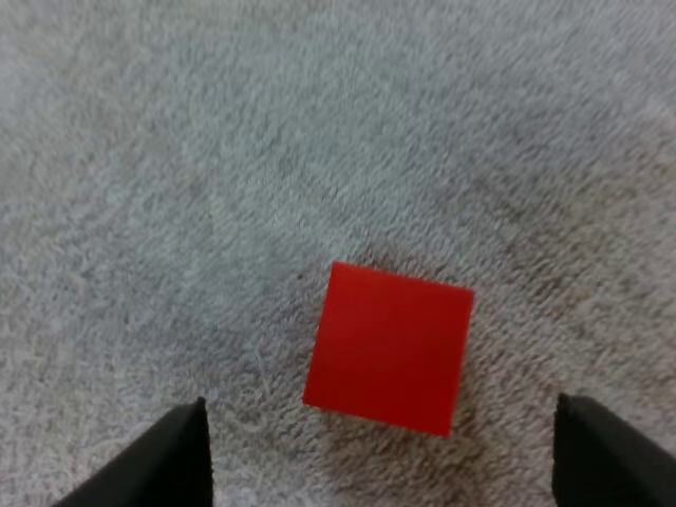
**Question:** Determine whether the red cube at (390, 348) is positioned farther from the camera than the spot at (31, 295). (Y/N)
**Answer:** N

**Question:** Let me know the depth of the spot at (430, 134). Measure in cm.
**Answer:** 21.3 centimetres

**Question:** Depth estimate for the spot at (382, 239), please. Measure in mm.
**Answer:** 208 millimetres

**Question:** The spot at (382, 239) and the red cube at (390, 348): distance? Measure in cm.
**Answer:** 5.1 centimetres

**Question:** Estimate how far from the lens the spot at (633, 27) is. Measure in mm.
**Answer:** 216 millimetres

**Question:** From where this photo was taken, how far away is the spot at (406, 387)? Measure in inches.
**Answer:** 6.5 inches

